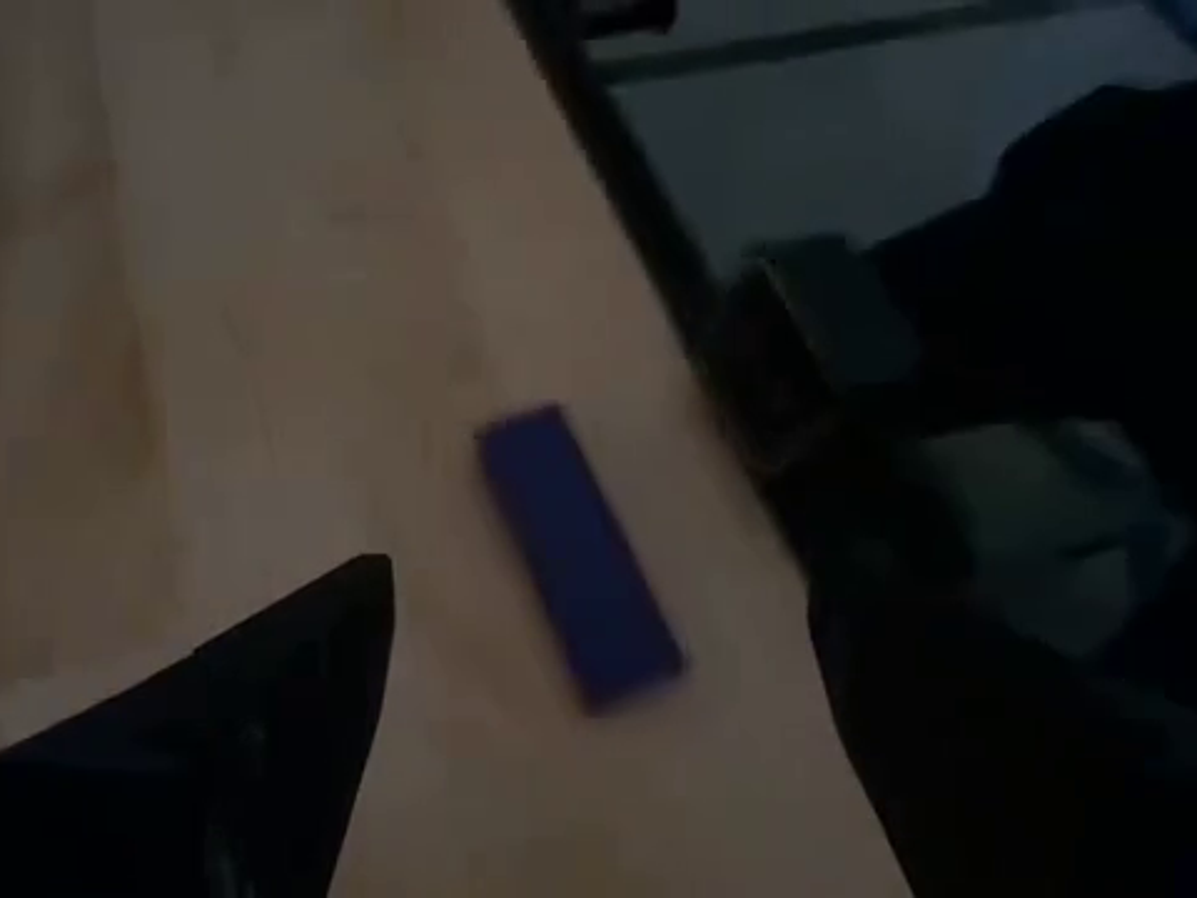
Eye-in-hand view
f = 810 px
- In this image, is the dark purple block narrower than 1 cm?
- no
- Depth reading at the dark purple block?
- 18.4 cm
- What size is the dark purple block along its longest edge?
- 7.4 cm
